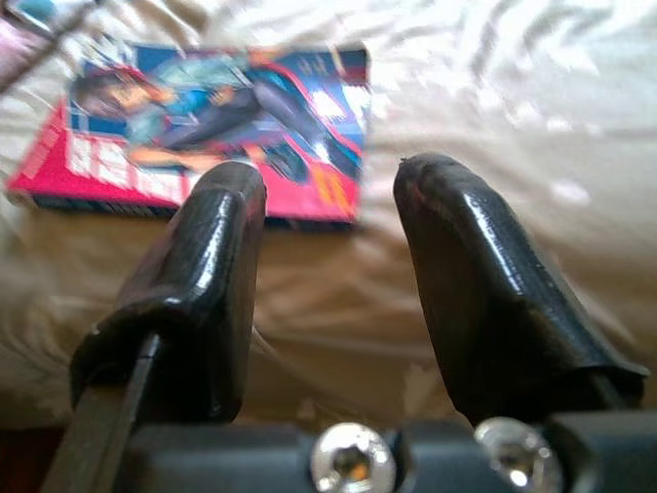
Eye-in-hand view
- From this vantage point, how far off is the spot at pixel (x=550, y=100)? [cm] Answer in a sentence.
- The estimated depth of the spot at pixel (x=550, y=100) from the camera is 29.9 cm.
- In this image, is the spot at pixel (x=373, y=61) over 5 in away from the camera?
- yes
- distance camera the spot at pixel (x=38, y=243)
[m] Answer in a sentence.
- The estimated depth of the spot at pixel (x=38, y=243) from the camera is 0.248 m.
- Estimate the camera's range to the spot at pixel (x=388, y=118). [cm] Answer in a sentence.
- From where the picture was taken, the spot at pixel (x=388, y=118) is about 29.3 cm away.
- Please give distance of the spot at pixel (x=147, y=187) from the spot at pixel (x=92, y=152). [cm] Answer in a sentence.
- Measured point to point, the spot at pixel (x=147, y=187) and the spot at pixel (x=92, y=152) are 5.3 cm apart.
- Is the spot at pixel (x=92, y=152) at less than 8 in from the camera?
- no
